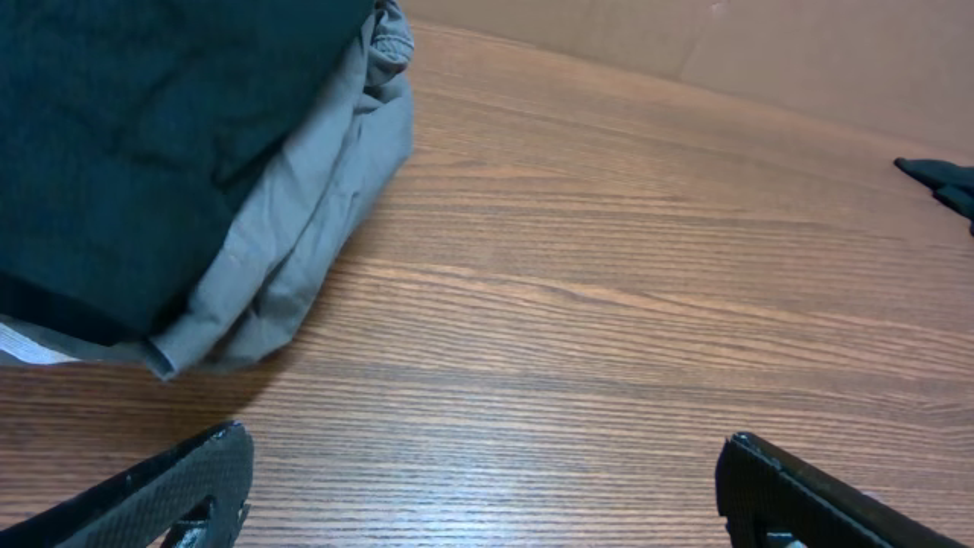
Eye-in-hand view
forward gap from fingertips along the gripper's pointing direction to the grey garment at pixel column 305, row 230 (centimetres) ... 10.6
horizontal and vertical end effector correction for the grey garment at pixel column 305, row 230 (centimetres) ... left: 6.9; up: 0.4
